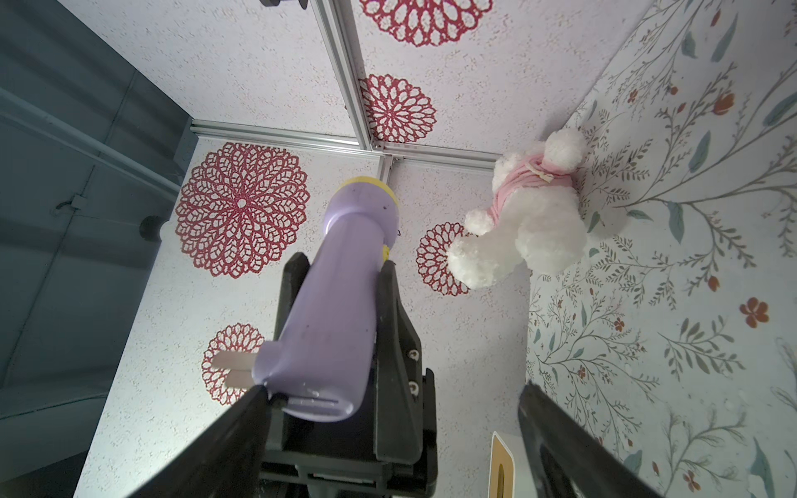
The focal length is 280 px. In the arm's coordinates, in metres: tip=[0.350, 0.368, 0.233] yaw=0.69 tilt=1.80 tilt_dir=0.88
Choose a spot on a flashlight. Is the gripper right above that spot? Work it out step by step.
Flashlight: at (336, 293)
Going straight down, the gripper lands at: (397, 403)
Gap right in the image ≈ 0.025 m, ignoring height (the point only appears left of the landing spot because of the viewpoint)
Gap up in the image ≈ -0.017 m, ignoring height (the point only appears above the landing spot because of the viewpoint)
Image right, in the arm's axes = (cos(yaw), sin(yaw)) = (cos(0.69), sin(0.69)) = (0.771, 0.637)
Image up, in the arm's axes = (-sin(yaw), cos(yaw)) = (-0.637, 0.771)
Move = gap right × image right + gap up × image up = 0.025 × (0.771, 0.637) + (-0.017) × (-0.637, 0.771) = (0.030, 0.003) m
Goal = tip + move = (0.350, 0.368) + (0.030, 0.003) = (0.380, 0.371) m
Distance to move = √(0.030² + 0.003²) = 0.030 m
Lined up (within 0.02 m)? 0.030 ≥ 0.02, so no
